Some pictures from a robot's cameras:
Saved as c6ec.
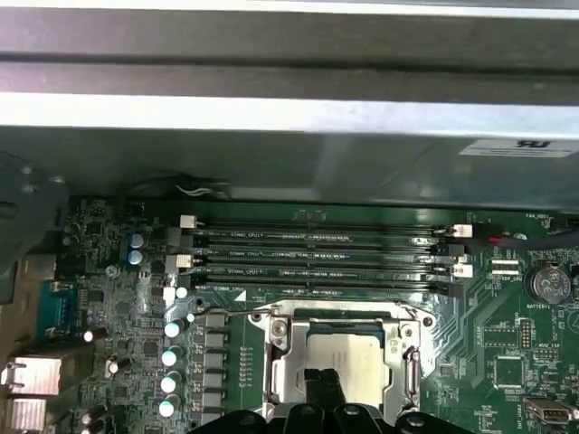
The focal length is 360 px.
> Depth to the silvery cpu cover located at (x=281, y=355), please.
Around 18.9 centimeters
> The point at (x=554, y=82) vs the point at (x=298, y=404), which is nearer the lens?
The point at (x=554, y=82)
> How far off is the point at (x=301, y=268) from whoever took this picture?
Around 19.8 centimeters
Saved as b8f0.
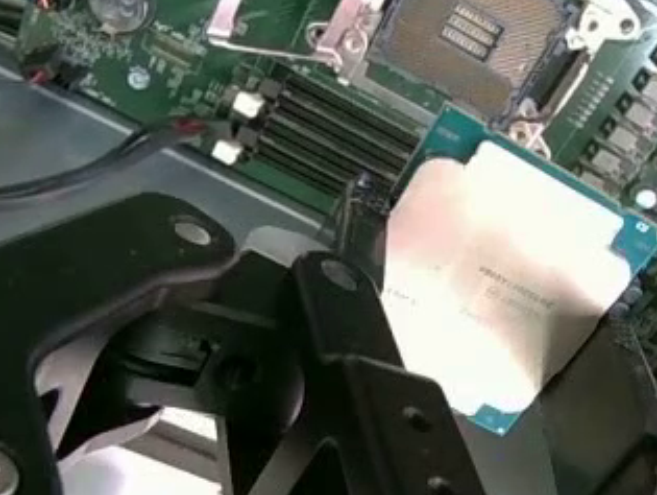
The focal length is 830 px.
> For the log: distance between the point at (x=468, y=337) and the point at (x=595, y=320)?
Around 2.5 centimeters
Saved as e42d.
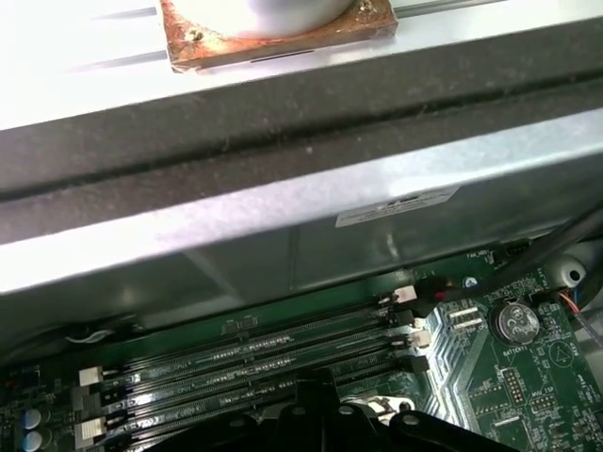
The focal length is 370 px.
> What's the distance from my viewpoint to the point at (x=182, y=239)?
Around 4.0 centimeters
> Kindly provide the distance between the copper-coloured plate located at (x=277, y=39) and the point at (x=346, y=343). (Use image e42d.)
Around 19.7 centimeters
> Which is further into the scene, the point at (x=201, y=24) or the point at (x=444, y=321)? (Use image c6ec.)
The point at (x=444, y=321)
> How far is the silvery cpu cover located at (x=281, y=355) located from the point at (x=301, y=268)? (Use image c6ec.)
Around 4.7 centimeters
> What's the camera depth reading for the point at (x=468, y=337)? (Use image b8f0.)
Around 15.6 centimeters
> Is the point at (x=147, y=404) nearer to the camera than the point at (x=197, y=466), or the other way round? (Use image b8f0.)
The point at (x=147, y=404)
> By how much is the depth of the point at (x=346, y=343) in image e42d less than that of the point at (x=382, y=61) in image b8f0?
12.6 centimeters
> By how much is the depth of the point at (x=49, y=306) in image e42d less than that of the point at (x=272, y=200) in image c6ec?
8.6 centimeters
